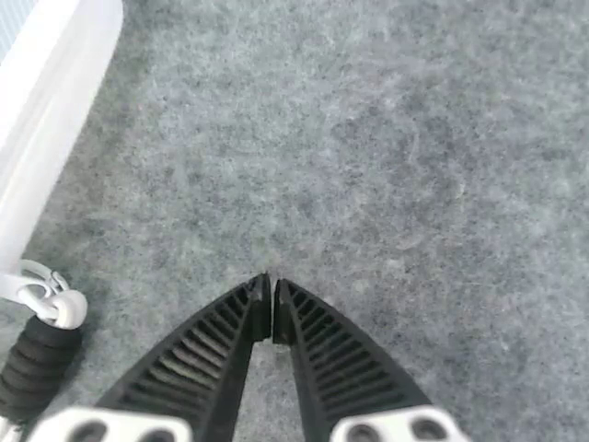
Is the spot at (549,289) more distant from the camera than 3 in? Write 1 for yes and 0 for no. 1
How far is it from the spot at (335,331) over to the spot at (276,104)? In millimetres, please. approx. 81 mm
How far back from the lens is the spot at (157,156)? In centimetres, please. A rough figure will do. approx. 14 cm
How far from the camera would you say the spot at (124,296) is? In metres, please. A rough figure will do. approx. 0.14 m
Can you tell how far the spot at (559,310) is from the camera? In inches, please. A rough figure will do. approx. 5 in
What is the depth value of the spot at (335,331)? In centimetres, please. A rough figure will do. approx. 11 cm
